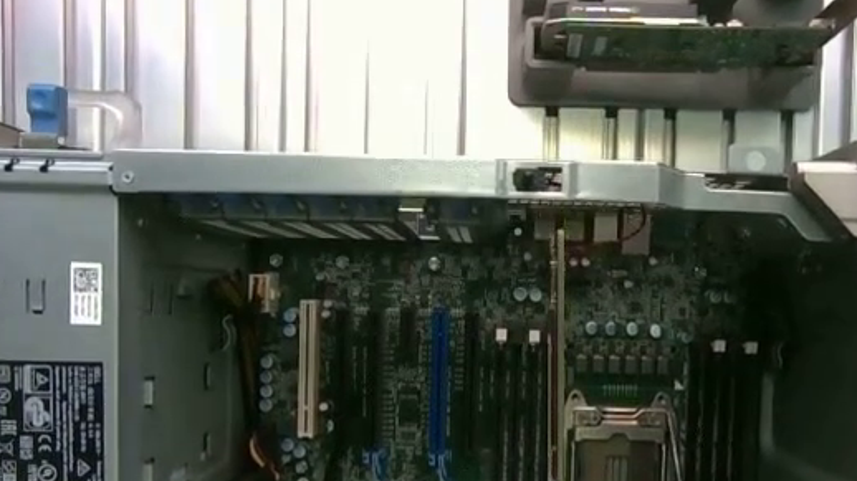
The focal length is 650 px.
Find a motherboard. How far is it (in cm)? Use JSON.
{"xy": [564, 357], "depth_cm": 41.4}
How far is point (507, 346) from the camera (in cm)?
41.3
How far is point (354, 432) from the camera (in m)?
0.416
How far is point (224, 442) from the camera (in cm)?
38.4
